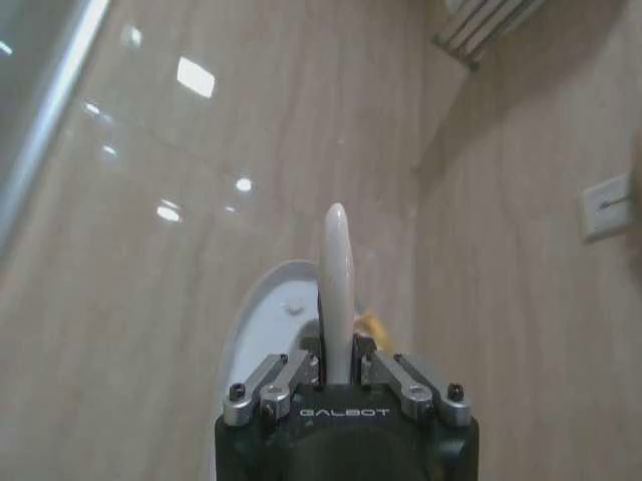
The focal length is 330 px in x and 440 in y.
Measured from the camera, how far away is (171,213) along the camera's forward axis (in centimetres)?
82.0

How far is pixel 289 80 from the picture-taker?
3.594ft

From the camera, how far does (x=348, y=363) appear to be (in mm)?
180

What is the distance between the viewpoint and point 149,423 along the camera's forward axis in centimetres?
70.7

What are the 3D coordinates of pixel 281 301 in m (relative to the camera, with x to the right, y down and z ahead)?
(-0.076, 0.076, 0.609)

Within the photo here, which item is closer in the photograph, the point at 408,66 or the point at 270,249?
the point at 270,249

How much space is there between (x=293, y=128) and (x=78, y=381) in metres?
0.749

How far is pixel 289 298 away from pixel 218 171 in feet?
1.405

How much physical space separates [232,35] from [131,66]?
1.026 ft

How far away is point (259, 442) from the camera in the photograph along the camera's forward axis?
0.385 ft

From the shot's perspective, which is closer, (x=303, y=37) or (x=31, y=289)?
(x=31, y=289)

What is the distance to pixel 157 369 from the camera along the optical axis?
0.736m

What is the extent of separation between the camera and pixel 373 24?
1396 mm

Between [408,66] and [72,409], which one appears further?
[408,66]

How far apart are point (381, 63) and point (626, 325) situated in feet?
3.488

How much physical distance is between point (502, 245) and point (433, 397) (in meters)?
0.904

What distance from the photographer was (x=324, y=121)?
1.131 metres

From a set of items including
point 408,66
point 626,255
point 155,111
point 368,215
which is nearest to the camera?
point 626,255

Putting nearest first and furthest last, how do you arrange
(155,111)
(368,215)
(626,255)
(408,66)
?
(626,255) < (155,111) < (368,215) < (408,66)

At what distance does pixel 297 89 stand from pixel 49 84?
65.7 cm

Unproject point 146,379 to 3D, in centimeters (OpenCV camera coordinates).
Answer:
(-38.7, 22.1, 72.1)

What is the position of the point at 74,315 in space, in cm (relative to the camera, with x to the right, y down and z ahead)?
(-51.9, 10.8, 68.4)

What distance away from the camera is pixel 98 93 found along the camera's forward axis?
0.806 m
